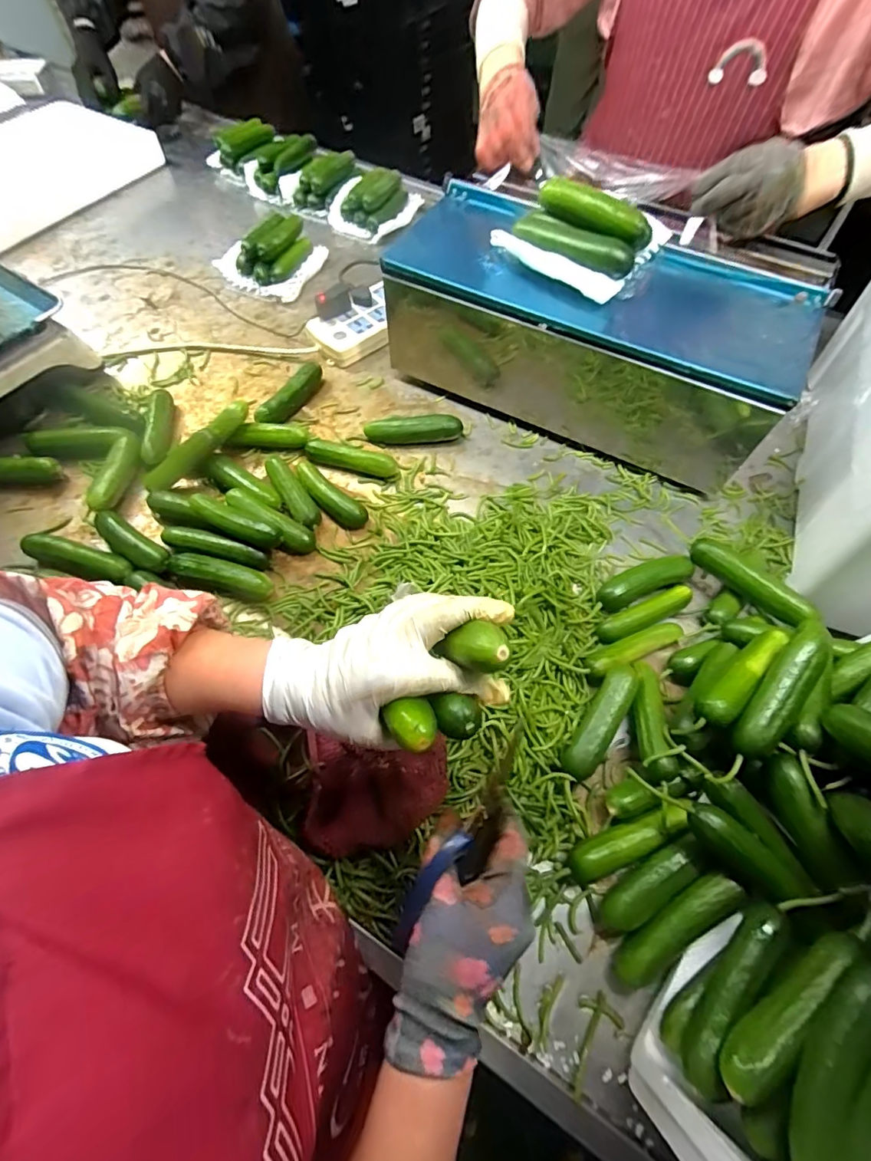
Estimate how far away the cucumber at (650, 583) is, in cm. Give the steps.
Edges: (597, 601), (691, 561)
Actual size ≈ 11.7 cm
Apparent size = sqrt((691 - 597)^2 + (601 - 561)^2) = 102 px
Focal length ≈ 470 px
Depth = focal length * actual size / apparent size = 470 * 11.7 / 102 = 53.9 cm
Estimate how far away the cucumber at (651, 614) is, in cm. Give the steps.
Edges: (596, 634), (692, 592)
Actual size ≈ 11.7 cm
Apparent size = sqrt((692 - 596)^2 + (634 - 592)^2) = 105 px
Depth = focal length * actual size / apparent size = 470 * 11.7 / 105 = 52.4 cm
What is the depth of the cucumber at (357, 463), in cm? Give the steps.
Edges: (303, 448), (399, 470)
Actual size ≈ 13.0 cm
Apparent size = sqrt((399 - 303)^2 + (470 - 448)^2) = 98 px
Depth = focal length * actual size / apparent size = 470 * 13.0 / 98 = 62.3 cm
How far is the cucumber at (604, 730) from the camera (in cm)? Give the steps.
Edges: (631, 666), (572, 777)
Actual size ≈ 12.3 cm
Apparent size = sqrt((631 - 572)^2 + (777 - 666)^2) = 126 px
Depth = focal length * actual size / apparent size = 470 * 12.3 / 126 = 45.9 cm
